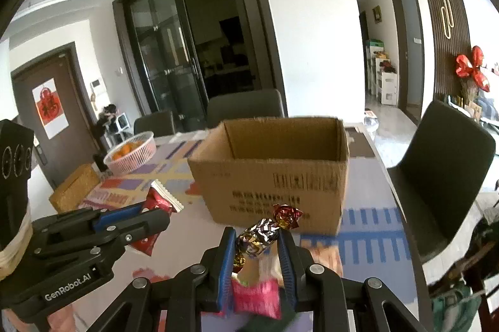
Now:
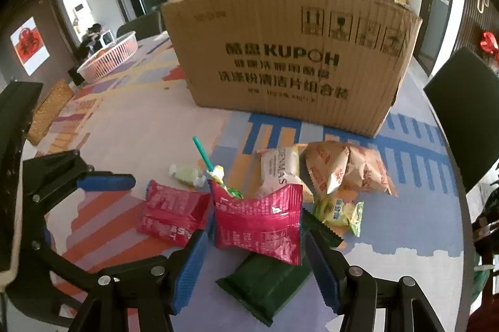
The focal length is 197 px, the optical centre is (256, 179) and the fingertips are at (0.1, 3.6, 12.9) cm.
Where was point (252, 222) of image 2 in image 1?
[253, 297]
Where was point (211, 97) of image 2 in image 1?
[225, 218]
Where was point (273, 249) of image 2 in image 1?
[265, 311]
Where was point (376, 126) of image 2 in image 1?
[335, 229]
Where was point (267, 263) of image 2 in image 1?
[263, 319]
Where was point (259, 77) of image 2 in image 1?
[255, 210]
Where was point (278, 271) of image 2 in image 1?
[269, 323]
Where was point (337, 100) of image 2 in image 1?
[304, 220]
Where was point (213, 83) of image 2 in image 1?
[226, 211]
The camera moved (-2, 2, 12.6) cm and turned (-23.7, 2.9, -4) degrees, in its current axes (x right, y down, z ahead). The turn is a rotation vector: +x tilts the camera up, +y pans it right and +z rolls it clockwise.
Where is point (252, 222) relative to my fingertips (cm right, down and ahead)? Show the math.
In image 1: (253, 297)
Lens distortion: too large to triangulate
Depth ≈ 11.7 cm
Right of the camera = (x - centre x) · depth / focal length = (252 - 256) · 11.7 / 197 = -0.2 cm
Down from the camera = (y - centre y) · depth / focal length = (222 - 179) · 11.7 / 197 = 2.6 cm
From the fingertips = (right, down, depth) - fingertips = (-0.2, 2.6, 11.7) - (0.1, 3.6, 12.9) = (-0.3, -1.0, -1.2) cm
Between the fingers? maybe
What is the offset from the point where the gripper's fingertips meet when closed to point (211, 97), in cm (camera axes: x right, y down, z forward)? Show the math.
In image 1: (225, 218)
Lens distortion: too large to triangulate
Depth ≈ 22.0 cm
Right of the camera ≈ -5.5 cm
Down from the camera ≈ -10.0 cm
From the fingertips = (right, down, depth) - fingertips = (-5.5, -10.0, 22.0) - (0.1, 3.6, 12.9) = (-5.6, -13.6, 9.1) cm
Between the fingers? no
